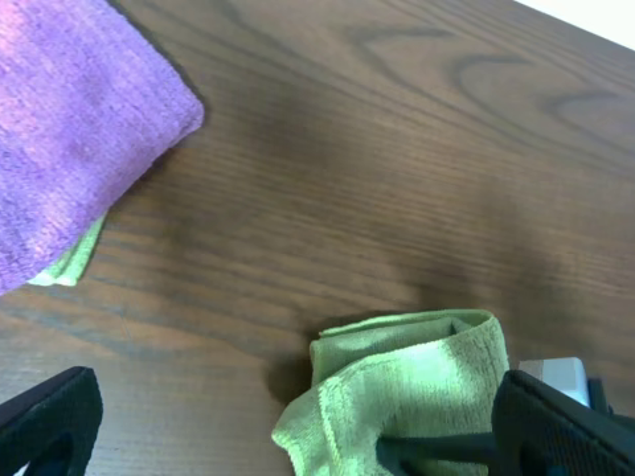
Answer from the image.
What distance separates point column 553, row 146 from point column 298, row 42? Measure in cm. 24.7 cm
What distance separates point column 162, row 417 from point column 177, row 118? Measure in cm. 16.2 cm
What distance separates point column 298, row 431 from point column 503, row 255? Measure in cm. 22.1 cm
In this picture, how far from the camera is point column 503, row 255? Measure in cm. 34.5 cm
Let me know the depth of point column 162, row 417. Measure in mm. 229 mm
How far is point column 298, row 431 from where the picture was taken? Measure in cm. 21.1 cm
